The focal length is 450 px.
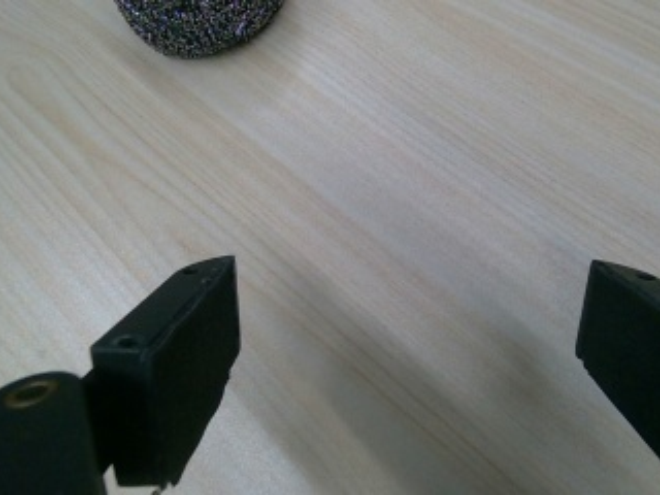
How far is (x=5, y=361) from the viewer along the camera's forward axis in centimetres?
14.0

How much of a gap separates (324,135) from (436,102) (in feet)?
0.123

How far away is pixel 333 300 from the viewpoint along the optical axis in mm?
129

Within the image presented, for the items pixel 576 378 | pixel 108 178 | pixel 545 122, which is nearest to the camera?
pixel 576 378

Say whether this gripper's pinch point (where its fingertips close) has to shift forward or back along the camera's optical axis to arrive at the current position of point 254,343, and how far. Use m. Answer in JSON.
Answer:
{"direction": "forward", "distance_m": 0.018}

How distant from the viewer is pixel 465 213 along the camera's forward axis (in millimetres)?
130

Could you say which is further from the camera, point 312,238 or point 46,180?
point 46,180

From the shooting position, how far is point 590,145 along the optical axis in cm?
12.9

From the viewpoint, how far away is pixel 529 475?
10.7 centimetres

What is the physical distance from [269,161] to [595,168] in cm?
10.0

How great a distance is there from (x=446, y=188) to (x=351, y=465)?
81 mm

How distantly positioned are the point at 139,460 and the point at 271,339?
6.3cm

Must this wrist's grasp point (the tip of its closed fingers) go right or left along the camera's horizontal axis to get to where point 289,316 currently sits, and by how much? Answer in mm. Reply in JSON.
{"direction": "left", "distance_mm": 29}

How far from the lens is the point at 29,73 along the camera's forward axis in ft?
0.569

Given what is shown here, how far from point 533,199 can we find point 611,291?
0.174 ft

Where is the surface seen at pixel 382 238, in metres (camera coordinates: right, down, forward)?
(0.016, -0.003, 0.132)

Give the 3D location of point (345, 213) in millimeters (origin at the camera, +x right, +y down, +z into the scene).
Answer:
(5, -10, 136)

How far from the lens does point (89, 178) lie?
0.155m

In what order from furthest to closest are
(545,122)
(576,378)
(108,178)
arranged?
(108,178) > (545,122) > (576,378)

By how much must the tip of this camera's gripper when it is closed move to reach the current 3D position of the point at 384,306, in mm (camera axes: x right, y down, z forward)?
(-2, 10, 15)

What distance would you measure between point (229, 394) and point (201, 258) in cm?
4.1

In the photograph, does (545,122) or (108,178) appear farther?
(108,178)

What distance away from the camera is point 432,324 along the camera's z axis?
122 millimetres

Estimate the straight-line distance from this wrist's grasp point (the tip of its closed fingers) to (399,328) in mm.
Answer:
20

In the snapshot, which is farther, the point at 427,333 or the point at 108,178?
the point at 108,178

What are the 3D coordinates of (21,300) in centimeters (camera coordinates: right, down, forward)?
(-9.5, 1.6, 14.5)

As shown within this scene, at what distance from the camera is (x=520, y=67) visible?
14.1 centimetres
